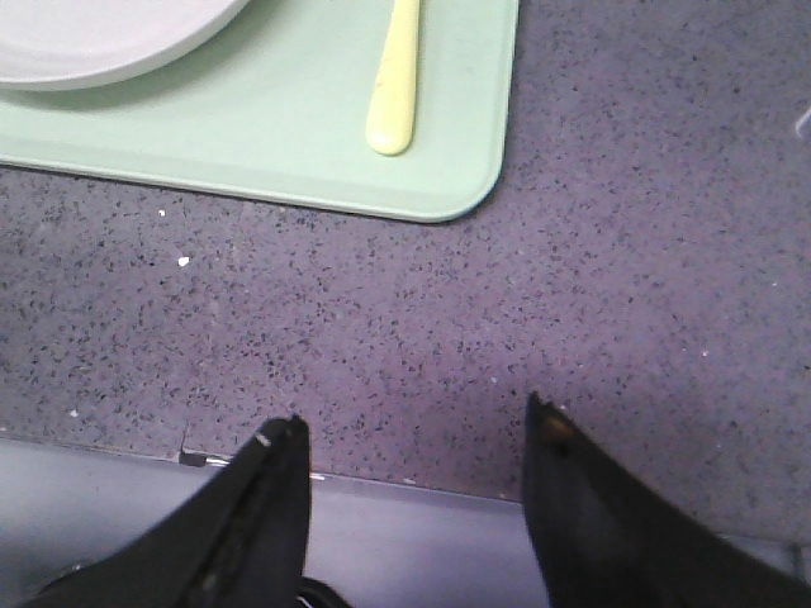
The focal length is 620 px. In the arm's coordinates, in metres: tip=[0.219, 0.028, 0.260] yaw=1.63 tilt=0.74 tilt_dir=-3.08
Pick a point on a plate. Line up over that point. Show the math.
Plate: pixel (60, 44)
Spot straight below the gripper: (416, 503)
Offset right in the picture ≈ -0.176 m
Offset up in the picture ≈ 0.223 m
Picture right, in the arm's axes = (cos(yaw), sin(yaw)) = (cos(1.63), sin(1.63)) = (-0.059, 0.998)
Picture up, in the arm's axes = (-sin(yaw), cos(yaw)) = (-0.998, -0.059)
Move = offset right × picture right + offset up × picture up = -0.176 × (-0.059, 0.998) + 0.223 × (-0.998, -0.059) = (-0.212, -0.189) m
Goal = tip + move = (0.219, 0.028) + (-0.212, -0.189) = (0.007, -0.161) m
Distance to move = √((-0.212)² + (-0.189)²) = 0.284 m
Already lined up (within 0.02 m)? 0.284 ≥ 0.02, so no
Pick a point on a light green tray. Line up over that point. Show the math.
Light green tray: pixel (257, 117)
Spot straight below the gripper: (416, 503)
Offset right in the picture ≈ -0.075 m
Offset up in the picture ≈ 0.182 m
Picture right, in the arm's axes = (cos(yaw), sin(yaw)) = (cos(1.63), sin(1.63)) = (-0.059, 0.998)
Picture up, in the arm's axes = (-sin(yaw), cos(yaw)) = (-0.998, -0.059)
Move = offset right × picture right + offset up × picture up = -0.075 × (-0.059, 0.998) + 0.182 × (-0.998, -0.059) = (-0.177, -0.086) m
Goal = tip + move = (0.219, 0.028) + (-0.177, -0.086) = (0.042, -0.058) m
Distance to move = √((-0.177)² + (-0.086)²) = 0.197 m
Already lined up (within 0.02 m)? 0.197 ≥ 0.02, so no
